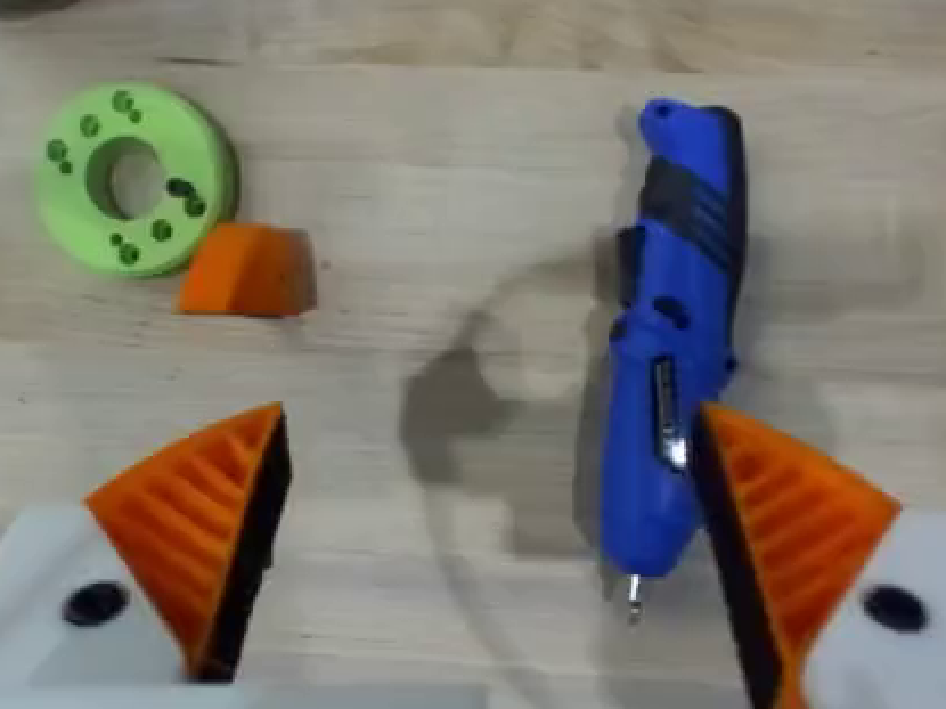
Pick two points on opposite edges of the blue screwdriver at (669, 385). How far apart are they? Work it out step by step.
Actual size: about 19.7 cm
Edges: (652, 576), (694, 109)
Size in the image = sqrt((694 - 652)^2 + (576 - 109)^2) = 469 px
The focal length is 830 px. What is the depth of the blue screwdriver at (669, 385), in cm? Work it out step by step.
Distance from the camera = focal length * actual size / size in the image = 830 * 19.7 / 469 = 34.9 cm
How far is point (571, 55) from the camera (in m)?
0.381
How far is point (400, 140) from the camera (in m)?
0.389
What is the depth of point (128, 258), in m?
0.386
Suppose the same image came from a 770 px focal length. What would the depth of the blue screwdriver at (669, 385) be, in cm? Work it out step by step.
Distance from the camera = focal length * actual size / size in the image = 770 * 19.7 / 469 = 32.3 cm
